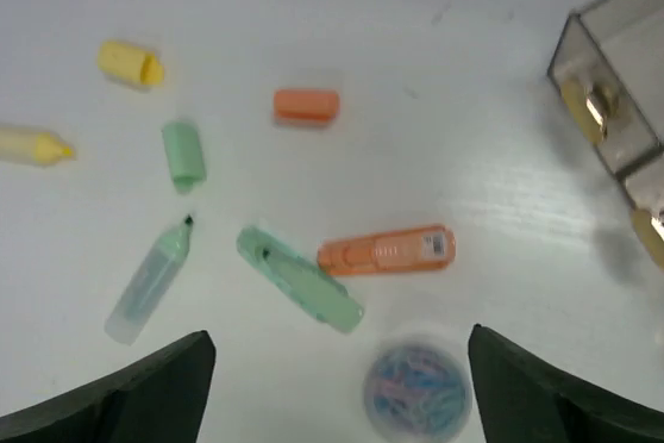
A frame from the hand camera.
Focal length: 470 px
Comparing distances from the fingertips to the orange cap at (295, 105) and to the yellow highlighter at (25, 144), the shorter one belongs to the orange cap.
